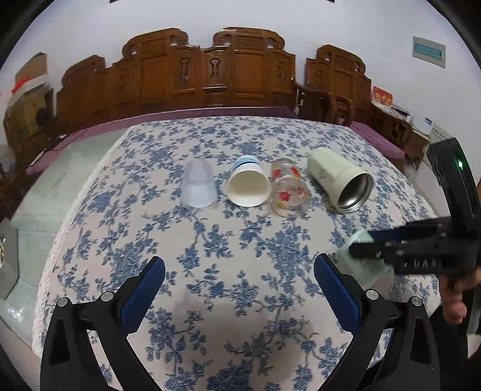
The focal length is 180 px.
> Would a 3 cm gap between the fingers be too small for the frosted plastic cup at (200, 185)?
yes
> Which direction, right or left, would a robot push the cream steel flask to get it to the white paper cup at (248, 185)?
left
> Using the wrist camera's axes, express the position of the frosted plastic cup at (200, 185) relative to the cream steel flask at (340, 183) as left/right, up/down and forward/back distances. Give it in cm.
left 22.9 cm; down 0.4 cm; forward 1.0 cm
